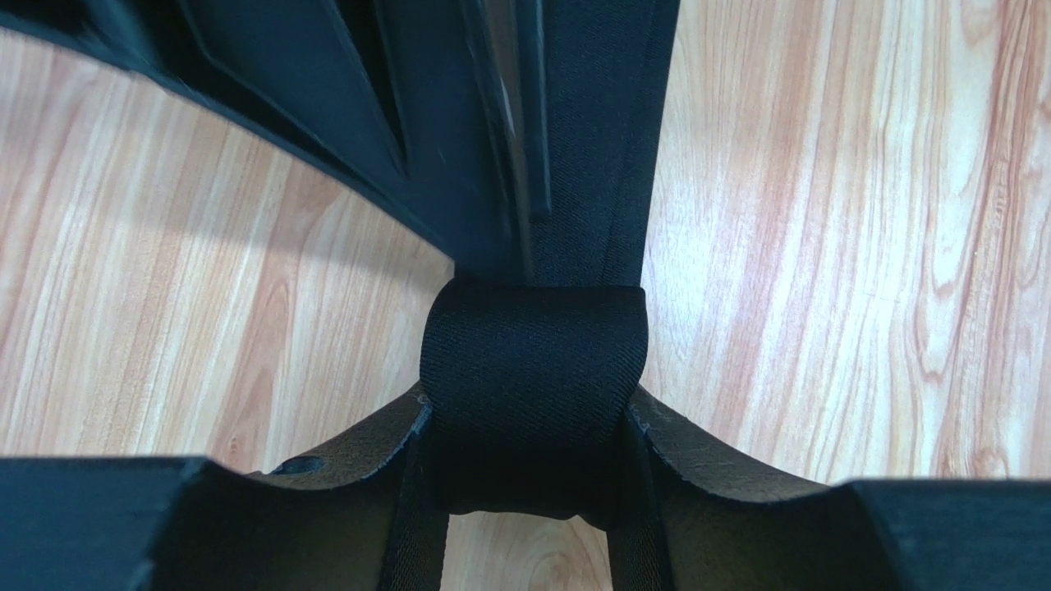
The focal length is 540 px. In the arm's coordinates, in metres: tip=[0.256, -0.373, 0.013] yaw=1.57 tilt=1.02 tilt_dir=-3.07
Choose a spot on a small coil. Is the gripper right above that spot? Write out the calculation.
Small coil: pixel (533, 370)
Spot straight below the gripper: (530, 368)
Error right in the picture ≈ 0.005 m
Error up in the picture ≈ -0.001 m
Picture right, in the arm's axes = (cos(yaw), sin(yaw)) = (cos(1.57), sin(1.57)) = (0.001, 1.000)
Picture up, in the arm's axes = (-sin(yaw), cos(yaw)) = (-1.000, 0.001)
Move = error right * picture right + error up * picture up = 0.005 * (0.001, 1.000) + (-0.001) * (-1.000, 0.001) = (0.001, 0.005) m
Goal = tip + move = (0.256, -0.373) + (0.001, 0.005) = (0.257, -0.368) m
Length of the move = sqrt(0.001^2 + 0.005^2) = 0.005 m
Lined up (within 0.02 m)? 0.005 < 0.02, so yes
